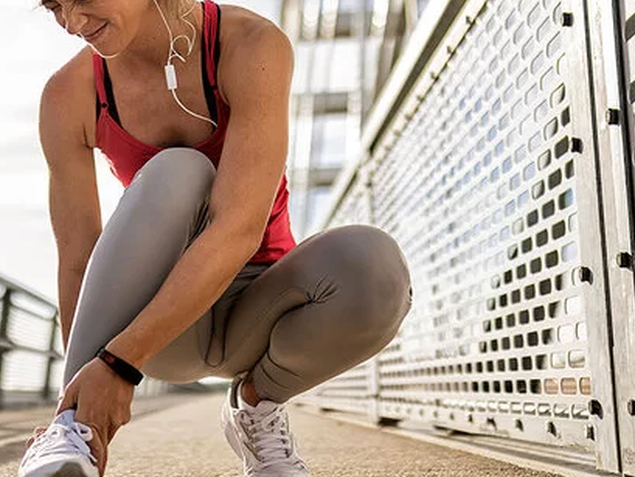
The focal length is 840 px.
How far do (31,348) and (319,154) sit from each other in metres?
7.28

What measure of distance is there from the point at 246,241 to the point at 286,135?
0.69 feet

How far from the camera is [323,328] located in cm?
145

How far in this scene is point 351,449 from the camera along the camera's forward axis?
7.87 ft

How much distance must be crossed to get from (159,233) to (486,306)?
3.46 ft

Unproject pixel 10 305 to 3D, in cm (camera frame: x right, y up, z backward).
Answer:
(-221, -48, -582)

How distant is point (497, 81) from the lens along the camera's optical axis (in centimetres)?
200

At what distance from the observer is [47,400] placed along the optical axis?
7.13m

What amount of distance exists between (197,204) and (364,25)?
7.11 meters

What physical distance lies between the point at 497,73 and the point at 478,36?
204 millimetres

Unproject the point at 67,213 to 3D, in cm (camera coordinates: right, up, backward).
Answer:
(-48, 5, -158)

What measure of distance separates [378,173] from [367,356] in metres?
2.20

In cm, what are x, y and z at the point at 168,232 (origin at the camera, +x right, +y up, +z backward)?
(-23, 1, -130)

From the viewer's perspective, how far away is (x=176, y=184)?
133 centimetres

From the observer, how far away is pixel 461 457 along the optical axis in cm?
205

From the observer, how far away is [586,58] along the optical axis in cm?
146

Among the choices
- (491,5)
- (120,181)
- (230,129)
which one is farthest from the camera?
(491,5)

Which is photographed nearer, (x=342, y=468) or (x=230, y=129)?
(x=230, y=129)

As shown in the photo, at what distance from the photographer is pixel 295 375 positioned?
1523 millimetres

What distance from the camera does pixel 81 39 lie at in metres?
1.45

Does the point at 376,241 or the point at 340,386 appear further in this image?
the point at 340,386

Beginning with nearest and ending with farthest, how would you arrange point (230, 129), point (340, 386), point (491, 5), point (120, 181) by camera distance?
1. point (230, 129)
2. point (120, 181)
3. point (491, 5)
4. point (340, 386)

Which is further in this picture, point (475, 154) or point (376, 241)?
point (475, 154)
